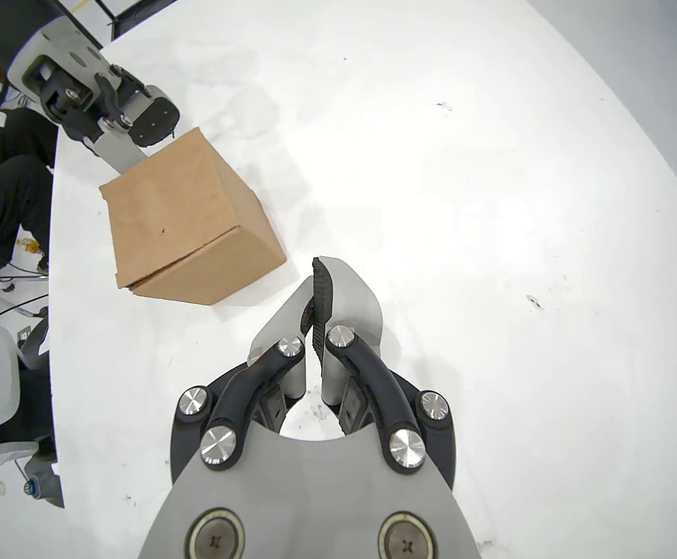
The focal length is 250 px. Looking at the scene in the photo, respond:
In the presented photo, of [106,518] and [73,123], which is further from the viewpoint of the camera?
[106,518]

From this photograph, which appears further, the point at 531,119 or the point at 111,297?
the point at 111,297

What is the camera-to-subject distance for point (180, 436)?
0.219 feet

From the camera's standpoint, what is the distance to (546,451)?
145mm

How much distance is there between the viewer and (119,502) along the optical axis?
20.6 cm

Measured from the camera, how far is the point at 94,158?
1.018ft

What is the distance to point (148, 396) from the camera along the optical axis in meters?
0.220

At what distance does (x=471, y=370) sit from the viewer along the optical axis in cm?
16.6

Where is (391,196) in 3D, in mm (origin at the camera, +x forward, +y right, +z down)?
(206, 57, -66)

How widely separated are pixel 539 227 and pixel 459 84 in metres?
0.145

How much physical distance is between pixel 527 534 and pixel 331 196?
27.0 cm

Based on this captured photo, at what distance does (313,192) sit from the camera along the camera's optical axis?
22.3cm

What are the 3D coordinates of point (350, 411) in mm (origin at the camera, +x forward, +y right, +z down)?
(84, 10, 45)

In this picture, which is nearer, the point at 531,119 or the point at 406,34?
the point at 531,119

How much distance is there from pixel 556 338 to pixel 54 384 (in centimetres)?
44.3

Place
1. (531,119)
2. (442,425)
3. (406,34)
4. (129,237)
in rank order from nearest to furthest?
1. (442,425)
2. (129,237)
3. (531,119)
4. (406,34)

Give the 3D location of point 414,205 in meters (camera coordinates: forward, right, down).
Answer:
(0.199, 0.075, -0.057)

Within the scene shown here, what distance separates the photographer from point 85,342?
249 millimetres

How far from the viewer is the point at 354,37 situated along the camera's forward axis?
25.1 cm

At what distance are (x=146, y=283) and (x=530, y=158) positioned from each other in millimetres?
282

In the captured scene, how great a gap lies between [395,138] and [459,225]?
95 mm

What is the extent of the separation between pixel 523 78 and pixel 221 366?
35.8 cm

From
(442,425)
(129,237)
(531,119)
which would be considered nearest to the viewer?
(442,425)
